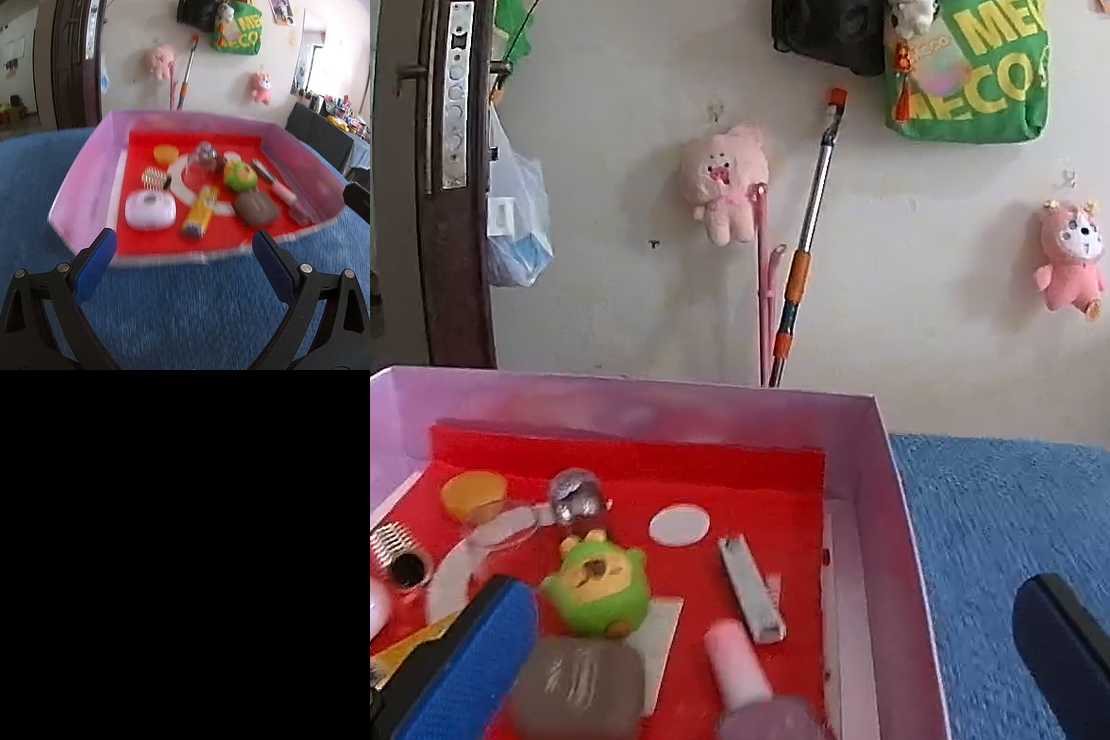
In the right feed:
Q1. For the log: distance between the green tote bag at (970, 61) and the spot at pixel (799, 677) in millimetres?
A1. 1028 mm

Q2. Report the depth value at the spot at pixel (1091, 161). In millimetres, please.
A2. 1031 mm

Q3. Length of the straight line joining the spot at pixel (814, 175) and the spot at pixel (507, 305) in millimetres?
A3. 799 mm

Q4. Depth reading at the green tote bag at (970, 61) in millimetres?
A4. 873 mm

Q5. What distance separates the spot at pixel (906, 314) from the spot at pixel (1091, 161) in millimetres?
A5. 555 mm

